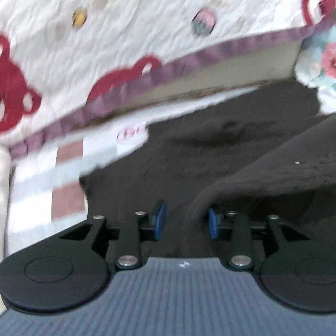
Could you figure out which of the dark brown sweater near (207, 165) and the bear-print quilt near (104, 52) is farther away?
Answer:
That would be the bear-print quilt.
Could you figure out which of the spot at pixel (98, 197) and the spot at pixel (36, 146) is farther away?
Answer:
That would be the spot at pixel (36, 146).
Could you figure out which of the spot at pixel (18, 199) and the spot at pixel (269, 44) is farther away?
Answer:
That would be the spot at pixel (269, 44).
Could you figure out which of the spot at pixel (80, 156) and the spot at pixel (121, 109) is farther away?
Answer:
That would be the spot at pixel (121, 109).
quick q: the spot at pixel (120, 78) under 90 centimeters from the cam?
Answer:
Yep
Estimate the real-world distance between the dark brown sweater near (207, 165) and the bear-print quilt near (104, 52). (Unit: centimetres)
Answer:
About 32.8 centimeters, straight-line.
